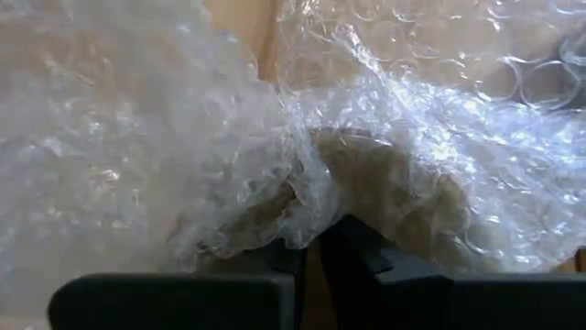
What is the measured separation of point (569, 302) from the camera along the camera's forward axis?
36mm

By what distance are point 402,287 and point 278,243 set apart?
0.104ft

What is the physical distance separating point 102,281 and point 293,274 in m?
0.033

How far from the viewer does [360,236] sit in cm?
7.4

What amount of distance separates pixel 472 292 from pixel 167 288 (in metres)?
0.037

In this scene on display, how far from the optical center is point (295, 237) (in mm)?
74

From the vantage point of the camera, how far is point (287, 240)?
7.2cm

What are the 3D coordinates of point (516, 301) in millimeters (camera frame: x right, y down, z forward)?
(28, 17, 36)

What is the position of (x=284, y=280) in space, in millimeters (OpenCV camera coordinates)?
(-1, 14, 37)

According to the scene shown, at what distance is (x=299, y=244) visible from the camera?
0.071 meters

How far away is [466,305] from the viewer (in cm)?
3.6

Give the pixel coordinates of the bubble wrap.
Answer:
(302,165)

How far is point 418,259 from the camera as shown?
0.209 ft

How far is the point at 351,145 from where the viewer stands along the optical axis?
97 mm
